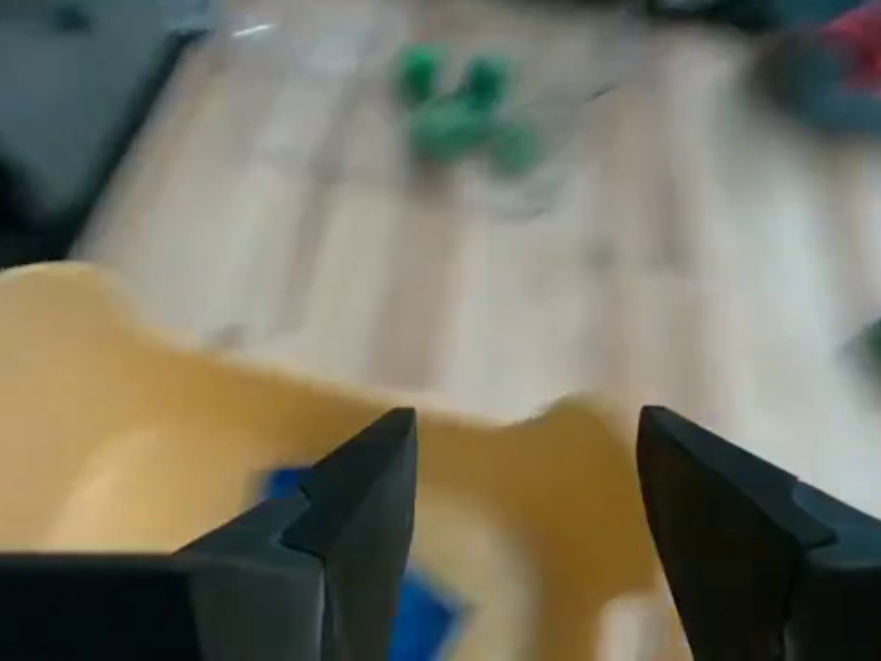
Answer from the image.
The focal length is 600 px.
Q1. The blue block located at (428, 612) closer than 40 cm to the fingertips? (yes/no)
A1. Yes

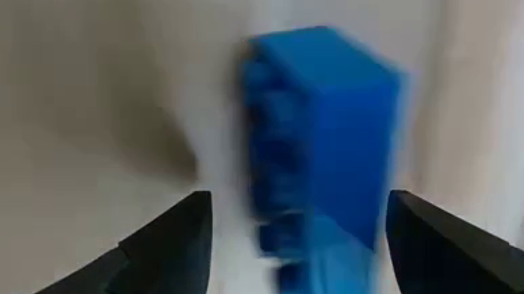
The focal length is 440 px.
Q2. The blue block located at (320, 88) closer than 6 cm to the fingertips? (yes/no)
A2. Yes

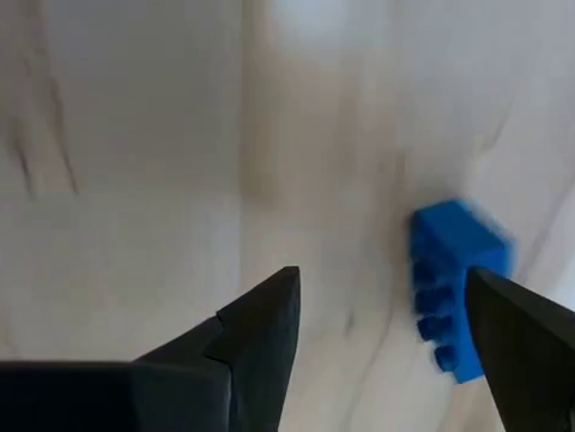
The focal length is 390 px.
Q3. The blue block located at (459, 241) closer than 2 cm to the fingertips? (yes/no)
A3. No

